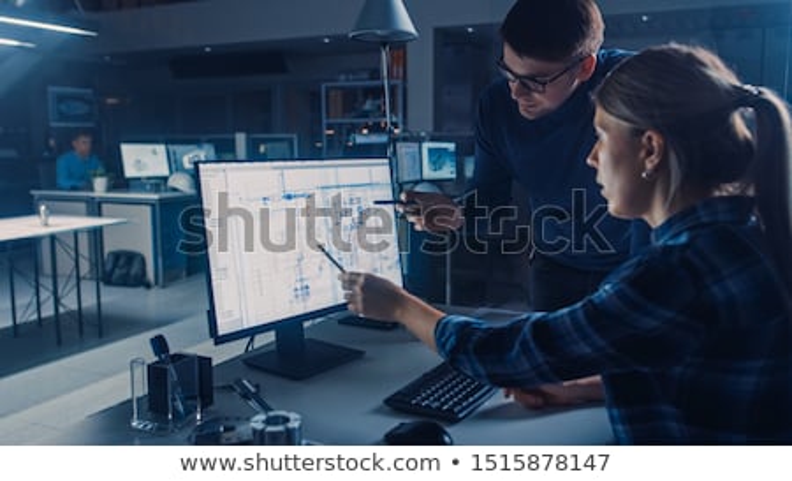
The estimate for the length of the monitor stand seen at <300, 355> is 0.9 feet.
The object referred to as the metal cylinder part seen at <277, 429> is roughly 0.3 feet long.
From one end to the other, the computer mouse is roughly 0.4 feet.
